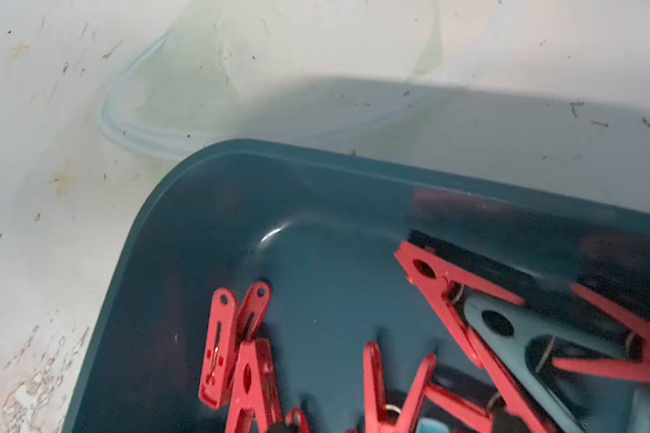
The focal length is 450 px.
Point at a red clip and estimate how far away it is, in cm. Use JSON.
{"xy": [254, 403], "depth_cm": 20.7}
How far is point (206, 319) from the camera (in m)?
0.222
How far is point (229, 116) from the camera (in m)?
0.276
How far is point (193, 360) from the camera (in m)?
0.218
